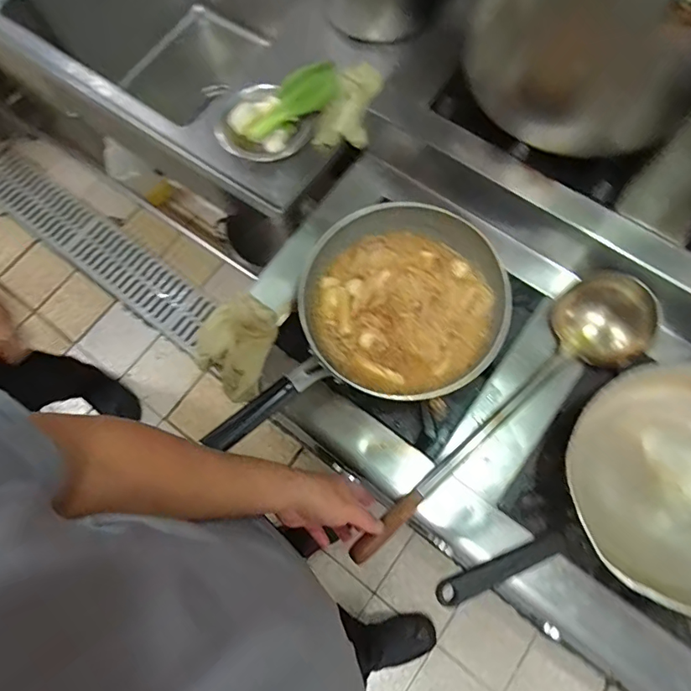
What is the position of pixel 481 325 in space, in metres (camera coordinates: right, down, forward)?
(0.192, -0.028, 0.679)

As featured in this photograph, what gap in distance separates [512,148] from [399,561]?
44.72 inches

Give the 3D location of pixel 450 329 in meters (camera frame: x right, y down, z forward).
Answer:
(0.149, -0.023, 0.682)

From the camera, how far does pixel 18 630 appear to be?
17.7 cm

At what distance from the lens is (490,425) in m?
0.670

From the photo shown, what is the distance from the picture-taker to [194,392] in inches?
61.79

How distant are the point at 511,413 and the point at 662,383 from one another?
7.50 inches

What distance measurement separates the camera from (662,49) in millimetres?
548

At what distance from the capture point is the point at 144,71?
4.245 feet

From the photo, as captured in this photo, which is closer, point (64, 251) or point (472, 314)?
point (472, 314)

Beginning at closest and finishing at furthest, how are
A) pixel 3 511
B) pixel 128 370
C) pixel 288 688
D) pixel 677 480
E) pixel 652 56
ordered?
pixel 3 511 → pixel 288 688 → pixel 652 56 → pixel 677 480 → pixel 128 370

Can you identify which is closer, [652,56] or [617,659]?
[652,56]

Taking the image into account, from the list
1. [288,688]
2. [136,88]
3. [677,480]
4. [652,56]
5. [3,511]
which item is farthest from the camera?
[136,88]

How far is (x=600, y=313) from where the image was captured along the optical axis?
0.671m

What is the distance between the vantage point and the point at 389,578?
1375 mm

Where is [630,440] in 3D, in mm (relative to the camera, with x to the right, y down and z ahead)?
(387, 129, 656)

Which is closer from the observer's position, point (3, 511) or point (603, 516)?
point (3, 511)

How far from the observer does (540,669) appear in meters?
1.289

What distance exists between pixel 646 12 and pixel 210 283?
55.02 inches

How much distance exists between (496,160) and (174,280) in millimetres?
1289

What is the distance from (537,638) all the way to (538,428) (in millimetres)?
948

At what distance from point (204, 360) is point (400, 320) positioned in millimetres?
295

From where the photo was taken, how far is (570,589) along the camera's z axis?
63.1 cm
